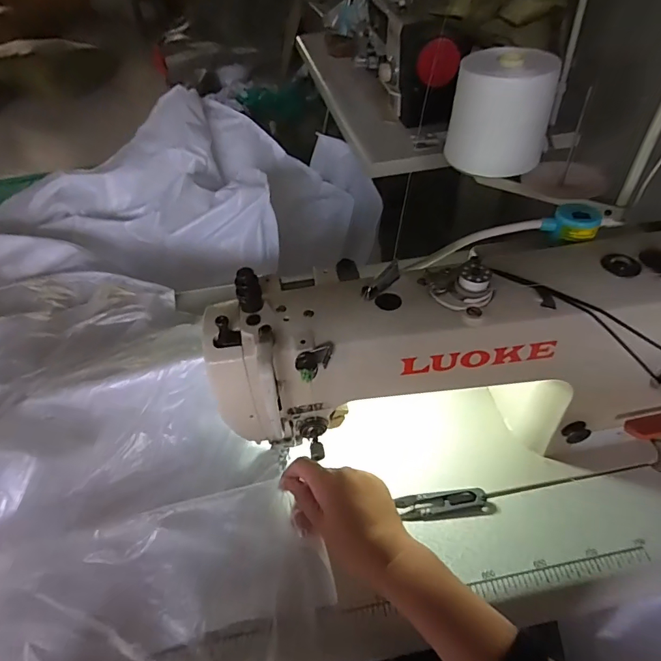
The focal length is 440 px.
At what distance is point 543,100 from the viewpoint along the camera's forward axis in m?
0.67

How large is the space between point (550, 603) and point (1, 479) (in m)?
0.54

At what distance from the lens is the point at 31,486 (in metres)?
0.46

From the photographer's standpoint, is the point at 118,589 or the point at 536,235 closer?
the point at 118,589

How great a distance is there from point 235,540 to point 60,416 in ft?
0.76

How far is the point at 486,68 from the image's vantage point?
68.0 centimetres

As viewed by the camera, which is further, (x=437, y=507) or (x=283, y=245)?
(x=283, y=245)

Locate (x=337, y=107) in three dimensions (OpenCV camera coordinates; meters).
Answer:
(0.024, -0.701, 1.396)

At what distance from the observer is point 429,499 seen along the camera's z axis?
0.47 metres

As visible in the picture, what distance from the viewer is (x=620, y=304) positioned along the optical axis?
37.5 cm

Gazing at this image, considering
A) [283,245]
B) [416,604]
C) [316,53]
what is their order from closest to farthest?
[416,604], [283,245], [316,53]

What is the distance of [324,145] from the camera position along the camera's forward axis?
50.64 inches

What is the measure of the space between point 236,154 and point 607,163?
3.183 ft

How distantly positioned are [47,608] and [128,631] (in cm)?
7.0

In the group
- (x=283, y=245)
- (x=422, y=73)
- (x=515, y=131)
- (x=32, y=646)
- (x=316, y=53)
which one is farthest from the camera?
(x=316, y=53)

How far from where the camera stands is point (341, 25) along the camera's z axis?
195.7cm

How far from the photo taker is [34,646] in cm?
36.6

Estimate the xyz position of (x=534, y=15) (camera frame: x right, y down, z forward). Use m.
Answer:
(0.440, -0.680, 0.958)

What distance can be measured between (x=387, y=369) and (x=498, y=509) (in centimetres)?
22.3

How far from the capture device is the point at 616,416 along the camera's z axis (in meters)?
0.46

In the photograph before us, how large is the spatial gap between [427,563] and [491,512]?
0.460 feet

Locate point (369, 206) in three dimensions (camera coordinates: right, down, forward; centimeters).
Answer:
(10.6, -34.1, 121.7)

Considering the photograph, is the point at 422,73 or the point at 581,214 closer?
the point at 581,214
